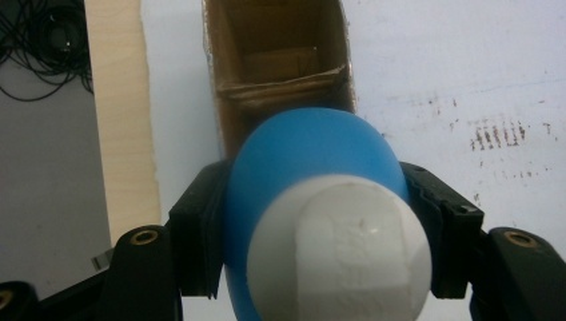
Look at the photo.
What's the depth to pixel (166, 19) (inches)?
Around 15.6 in.
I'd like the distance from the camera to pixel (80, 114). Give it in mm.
The camera is 1099 mm from pixel (80, 114).
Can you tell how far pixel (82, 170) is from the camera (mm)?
1093 mm, roughly.
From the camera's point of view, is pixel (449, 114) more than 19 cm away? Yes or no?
yes
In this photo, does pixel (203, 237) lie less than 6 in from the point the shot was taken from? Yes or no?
yes
